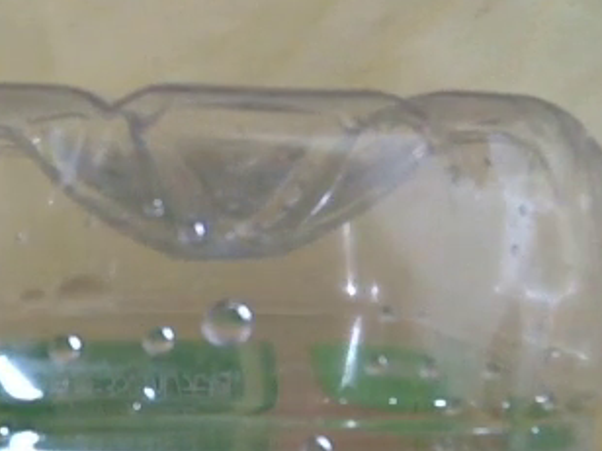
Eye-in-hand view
1. When you look at this photo, can you tell me which of the two, the spot at (22, 43) or the spot at (135, 69), is positioned farther away from the camera that took it?
spot at (135, 69)
2. What's nearer the camera in this picture, the spot at (550, 40) or the spot at (341, 84)?
spot at (550, 40)
3. Report the point-to-point distance between the spot at (550, 40) and the spot at (341, 84). I need it in meters. Round it. Leave out the unit.
0.05
4. From this vantage point, how far off is the spot at (362, 65)? I need it in meters. Round it. Leave out the unit.
0.19
5. Please give distance of the spot at (362, 65) from the spot at (135, 69). I need it in meters. Round it. Leave out the unit.
0.05
6. What's the distance to the spot at (315, 12) from the camera position? I need it in meters. Round it. Leave out the unit.
0.17
7. Let me know the depth of the spot at (245, 79). I need it in meters. Round it. Leave out the unit.
0.19
